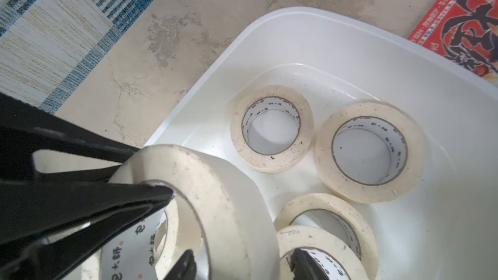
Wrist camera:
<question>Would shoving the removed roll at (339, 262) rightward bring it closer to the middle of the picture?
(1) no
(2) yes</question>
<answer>(1) no</answer>
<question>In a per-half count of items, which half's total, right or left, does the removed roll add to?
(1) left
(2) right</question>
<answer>(2) right</answer>
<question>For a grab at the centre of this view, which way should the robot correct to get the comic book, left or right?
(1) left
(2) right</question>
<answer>(2) right</answer>
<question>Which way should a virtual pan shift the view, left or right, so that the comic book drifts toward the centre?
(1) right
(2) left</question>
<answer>(1) right</answer>
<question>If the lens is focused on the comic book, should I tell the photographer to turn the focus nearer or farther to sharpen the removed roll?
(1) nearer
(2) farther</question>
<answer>(1) nearer</answer>
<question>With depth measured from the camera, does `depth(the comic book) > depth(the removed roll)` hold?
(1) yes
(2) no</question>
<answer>(1) yes</answer>
